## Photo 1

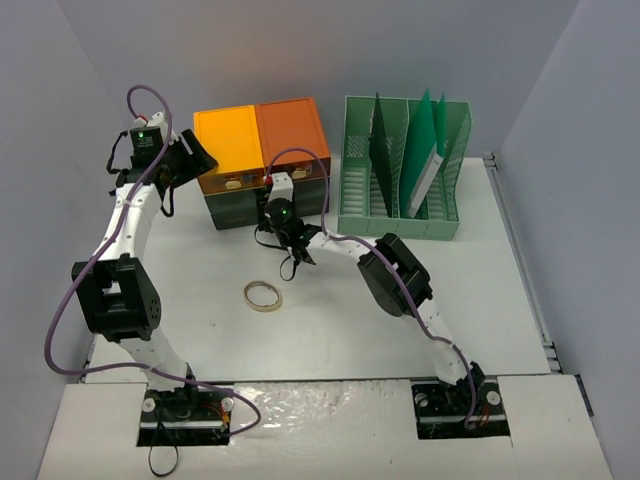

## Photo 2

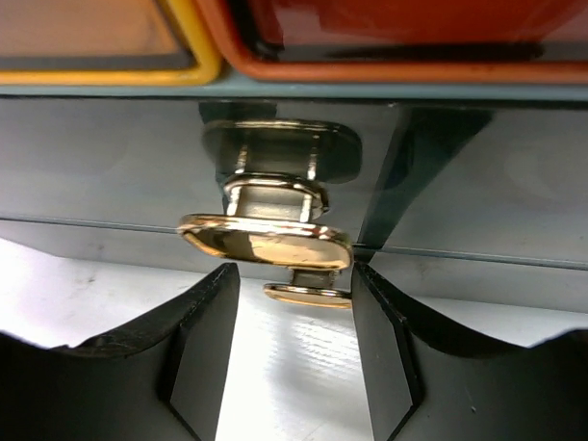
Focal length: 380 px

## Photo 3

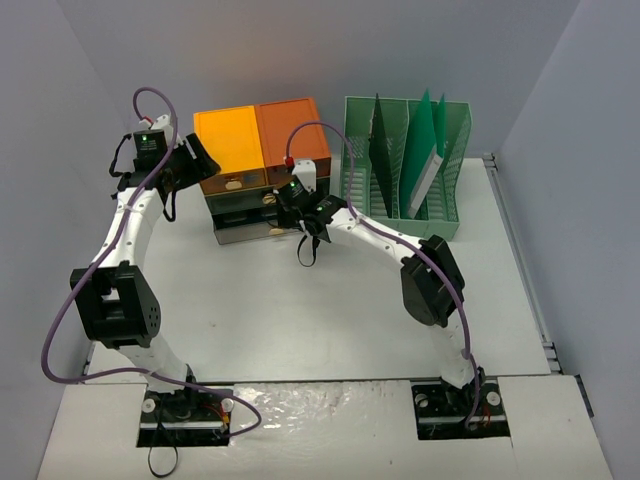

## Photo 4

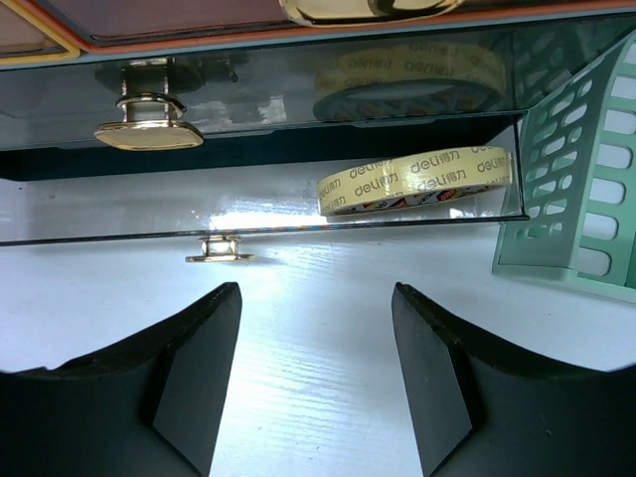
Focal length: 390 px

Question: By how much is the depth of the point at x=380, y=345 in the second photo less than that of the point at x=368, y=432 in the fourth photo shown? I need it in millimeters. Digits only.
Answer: 166

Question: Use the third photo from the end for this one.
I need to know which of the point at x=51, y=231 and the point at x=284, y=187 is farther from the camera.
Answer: point at x=51, y=231

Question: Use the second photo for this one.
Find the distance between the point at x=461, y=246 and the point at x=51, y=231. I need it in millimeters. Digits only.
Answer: 174

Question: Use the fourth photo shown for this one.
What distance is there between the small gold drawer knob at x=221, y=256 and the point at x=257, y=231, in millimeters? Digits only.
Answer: 34

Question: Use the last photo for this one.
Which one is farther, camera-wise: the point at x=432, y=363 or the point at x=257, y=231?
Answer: point at x=257, y=231

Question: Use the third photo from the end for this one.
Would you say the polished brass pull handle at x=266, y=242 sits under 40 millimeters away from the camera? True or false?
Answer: false

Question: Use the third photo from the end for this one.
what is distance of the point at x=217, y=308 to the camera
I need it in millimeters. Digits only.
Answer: 113

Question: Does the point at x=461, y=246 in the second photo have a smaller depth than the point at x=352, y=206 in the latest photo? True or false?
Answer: true

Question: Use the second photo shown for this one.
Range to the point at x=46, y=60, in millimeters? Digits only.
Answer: 59

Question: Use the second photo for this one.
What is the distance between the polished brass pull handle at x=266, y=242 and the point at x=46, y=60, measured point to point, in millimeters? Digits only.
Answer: 52

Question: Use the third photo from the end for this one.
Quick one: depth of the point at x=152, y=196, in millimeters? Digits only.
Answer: 112

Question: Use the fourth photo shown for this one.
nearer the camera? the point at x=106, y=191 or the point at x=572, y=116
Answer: point at x=572, y=116

